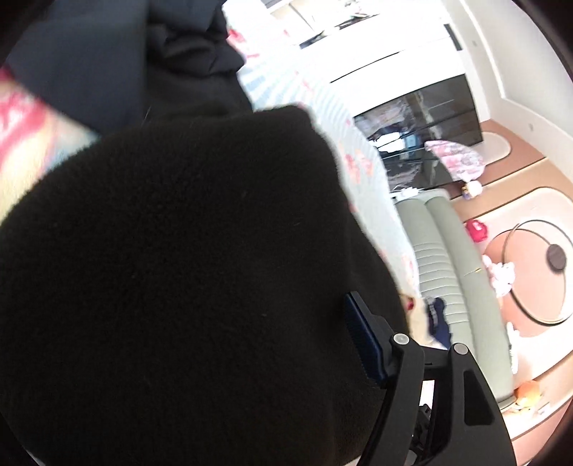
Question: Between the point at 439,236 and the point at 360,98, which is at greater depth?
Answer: point at 360,98

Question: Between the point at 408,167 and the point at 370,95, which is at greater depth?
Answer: point at 408,167

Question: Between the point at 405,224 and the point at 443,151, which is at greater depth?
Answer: point at 443,151

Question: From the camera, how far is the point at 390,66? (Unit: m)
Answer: 1.43

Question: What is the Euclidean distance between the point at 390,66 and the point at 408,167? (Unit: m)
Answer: 1.12

